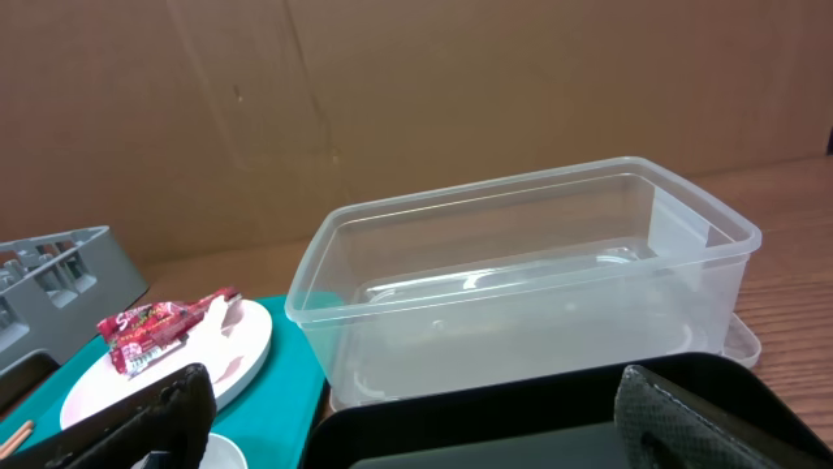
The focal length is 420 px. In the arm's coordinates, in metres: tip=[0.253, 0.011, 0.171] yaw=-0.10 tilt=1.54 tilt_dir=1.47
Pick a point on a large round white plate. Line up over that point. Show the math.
Large round white plate: pixel (102, 386)
Going straight down, the gripper lands: below the picture
Offset right in the picture ~ -0.341 m
Offset up in the picture ~ 0.224 m
Picture right, in the arm's axes = (cos(yaw), sin(yaw)) = (cos(-0.10), sin(-0.10)) = (0.995, -0.100)
Picture up, in the arm's axes = (-sin(yaw), cos(yaw)) = (0.100, 0.995)
Move = offset right * picture right + offset up * picture up = -0.341 * (0.995, -0.100) + 0.224 * (0.100, 0.995) = (-0.317, 0.257) m
Target = tip + move = (0.253, 0.011) + (-0.317, 0.257) = (-0.064, 0.268) m
Distance to move = sqrt((-0.317)**2 + 0.257**2) = 0.408 m
Lined up before the move (within 0.02 m)? 0.408 >= 0.02, so no
